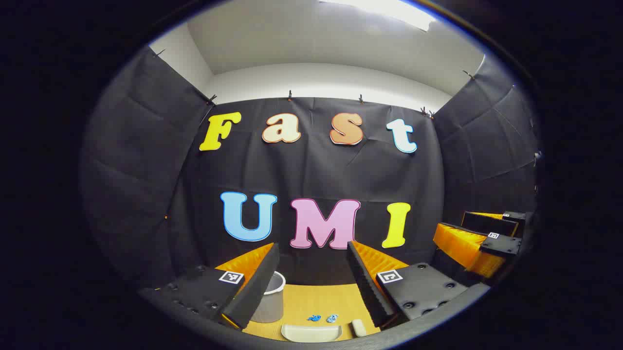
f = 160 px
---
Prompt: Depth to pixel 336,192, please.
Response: 83.1 centimetres

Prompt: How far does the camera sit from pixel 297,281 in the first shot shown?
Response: 70.0 centimetres

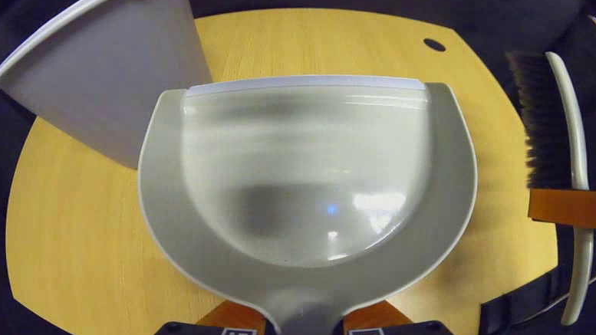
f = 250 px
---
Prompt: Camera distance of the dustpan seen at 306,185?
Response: 13.5 centimetres

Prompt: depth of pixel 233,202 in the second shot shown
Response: 13.4 centimetres

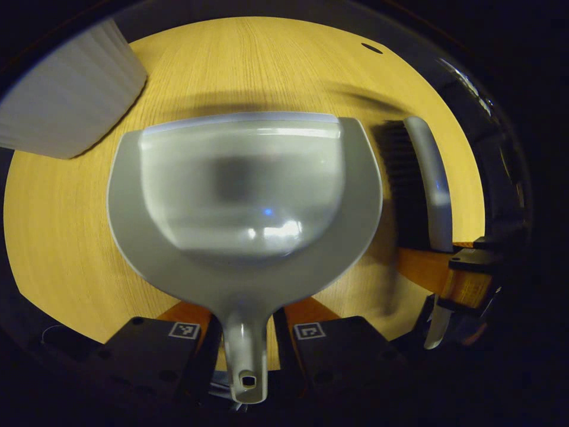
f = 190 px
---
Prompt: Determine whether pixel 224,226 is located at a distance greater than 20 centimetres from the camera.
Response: Nope

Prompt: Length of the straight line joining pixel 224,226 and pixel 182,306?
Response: 7.0 centimetres

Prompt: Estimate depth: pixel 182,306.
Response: 8.9 centimetres

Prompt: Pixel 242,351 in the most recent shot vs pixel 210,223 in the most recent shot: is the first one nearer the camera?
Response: Yep

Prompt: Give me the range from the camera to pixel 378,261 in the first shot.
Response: 10.4 centimetres

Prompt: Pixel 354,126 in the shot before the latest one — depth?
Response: 13.7 centimetres

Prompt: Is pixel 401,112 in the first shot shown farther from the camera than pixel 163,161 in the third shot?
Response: Yep

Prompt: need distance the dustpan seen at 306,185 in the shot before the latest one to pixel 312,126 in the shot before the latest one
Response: 3.9 centimetres

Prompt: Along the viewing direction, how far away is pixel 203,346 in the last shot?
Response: 5.7 centimetres

